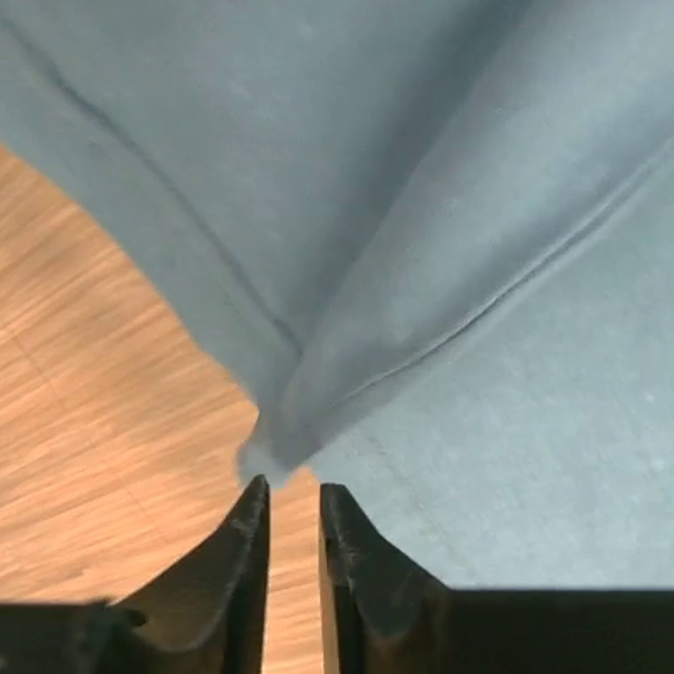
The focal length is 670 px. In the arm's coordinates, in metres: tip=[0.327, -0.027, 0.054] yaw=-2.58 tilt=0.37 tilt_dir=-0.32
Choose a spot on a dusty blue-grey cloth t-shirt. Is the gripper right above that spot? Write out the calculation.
Dusty blue-grey cloth t-shirt: pixel (512, 254)
Going straight down, the gripper lands at: (331, 406)
Offset right in the image ≈ 0.039 m
Offset up in the image ≈ 0.047 m
Image right, in the arm's axes = (cos(yaw), sin(yaw)) = (cos(-2.58), sin(-2.58)) = (-0.846, -0.533)
Image up, in the arm's axes = (-sin(yaw), cos(yaw)) = (0.533, -0.846)
Move = offset right × image right + offset up × image up = 0.039 × (-0.846, -0.533) + 0.047 × (0.533, -0.846) = (-0.008, -0.061) m
Goal = tip + move = (0.327, -0.027) + (-0.008, -0.061) = (0.319, -0.088) m
Distance to move = √((-0.008)² + (-0.061)²) = 0.062 m
Lined up (within 0.02 m)? 0.062 ≥ 0.02, so no
